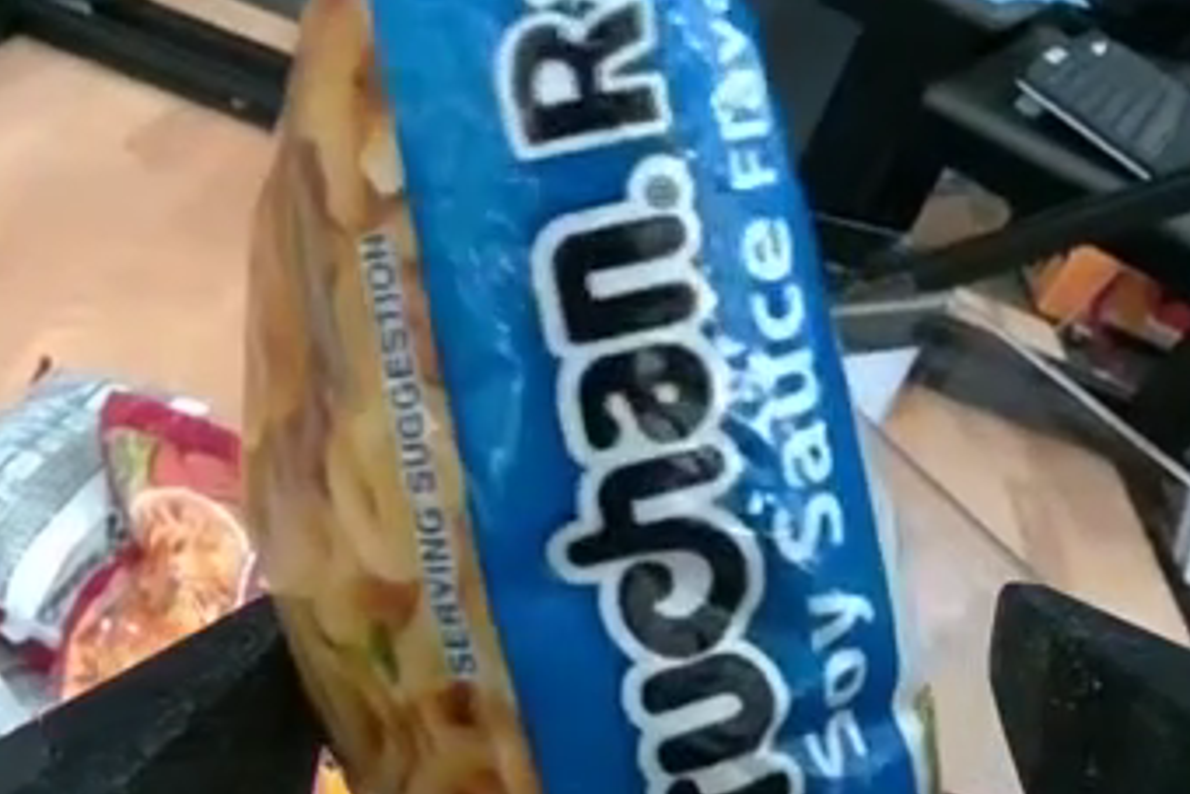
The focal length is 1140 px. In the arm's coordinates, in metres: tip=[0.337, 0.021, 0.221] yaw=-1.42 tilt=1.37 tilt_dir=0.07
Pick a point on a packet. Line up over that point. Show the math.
Packet: pixel (561, 508)
Going straight down, the gripper lands: below the picture
Offset right in the picture ~ -0.020 m
Offset up in the picture ~ -0.027 m (measured in the arm's xy plane; from this camera angle, the point appears above the landing spot)
Picture right, in the arm's axes = (cos(yaw), sin(yaw)) = (cos(-1.42), sin(-1.42)) = (0.150, -0.989)
Picture up, in the arm's axes = (-sin(yaw), cos(yaw)) = (0.989, 0.150)
Move = offset right * picture right + offset up * picture up = -0.020 * (0.150, -0.989) + (-0.027) * (0.989, 0.150) = (-0.030, 0.016) m
Goal = tip + move = (0.337, 0.021) + (-0.030, 0.016) = (0.307, 0.037) m
Length of the move = sqrt((-0.030)**2 + 0.016**2) = 0.034 m
Already lined up (within 0.02 m)? 0.034 >= 0.02, so no
